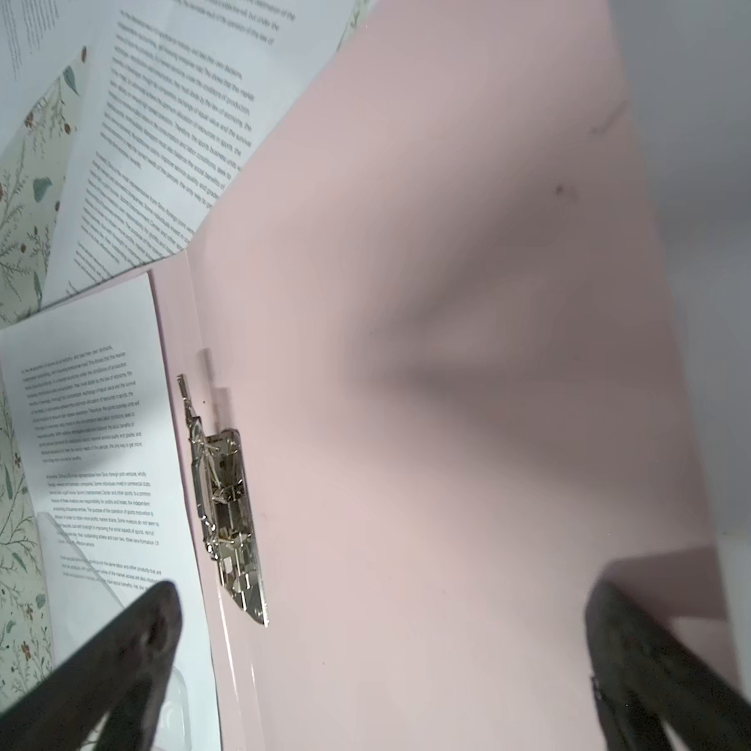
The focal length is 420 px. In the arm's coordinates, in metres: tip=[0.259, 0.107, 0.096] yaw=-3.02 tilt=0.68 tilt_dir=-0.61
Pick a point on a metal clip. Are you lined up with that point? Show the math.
Metal clip: pixel (220, 483)
Where the gripper would land if lowered vertically: (490, 495)
Offset right in the picture ~ -0.158 m
Offset up in the picture ~ -0.019 m, ignoring height (the point only appears above the landing spot because of the viewpoint)
Picture right, in the arm's axes = (cos(yaw), sin(yaw)) = (cos(-3.02), sin(-3.02)) = (-0.993, -0.121)
Picture up, in the arm's axes = (-sin(yaw), cos(yaw)) = (0.121, -0.993)
Move = offset right * picture right + offset up * picture up = -0.158 * (-0.993, -0.121) + (-0.019) * (0.121, -0.993) = (0.155, 0.038) m
Target = tip + move = (0.259, 0.107) + (0.155, 0.038) = (0.414, 0.145) m
Length of the move = sqrt(0.155**2 + 0.038**2) = 0.160 m
Lined up (within 0.02 m)? 0.160 >= 0.02, so no
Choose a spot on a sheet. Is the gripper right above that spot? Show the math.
Sheet: pixel (203, 71)
Where the gripper would land if lowered vertically: (490, 495)
Offset right in the picture ~ -0.159 m
Offset up in the picture ~ 0.199 m
Picture right, in the arm's axes = (cos(yaw), sin(yaw)) = (cos(-3.02), sin(-3.02)) = (-0.993, -0.121)
Picture up, in the arm's axes = (-sin(yaw), cos(yaw)) = (0.121, -0.993)
Move = offset right * picture right + offset up * picture up = -0.159 * (-0.993, -0.121) + 0.199 * (0.121, -0.993) = (0.182, -0.178) m
Target = tip + move = (0.259, 0.107) + (0.182, -0.178) = (0.441, -0.071) m
Length of the move = sqrt(0.182**2 + (-0.178)**2) = 0.255 m
Lined up (within 0.02 m)? 0.255 >= 0.02, so no
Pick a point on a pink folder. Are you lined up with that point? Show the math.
Pink folder: pixel (416, 288)
Where the gripper would land if lowered vertically: (490, 495)
Offset right in the picture ~ -0.029 m
Offset up in the picture ~ 0.078 m
Picture right, in the arm's axes = (cos(yaw), sin(yaw)) = (cos(-3.02), sin(-3.02)) = (-0.993, -0.121)
Picture up, in the arm's axes = (-sin(yaw), cos(yaw)) = (0.121, -0.993)
Move = offset right * picture right + offset up * picture up = -0.029 * (-0.993, -0.121) + 0.078 * (0.121, -0.993) = (0.038, -0.074) m
Target = tip + move = (0.259, 0.107) + (0.038, -0.074) = (0.297, 0.033) m
Length of the move = sqrt(0.038**2 + (-0.074)**2) = 0.083 m
Lined up (within 0.02 m)? 0.083 >= 0.02, so no
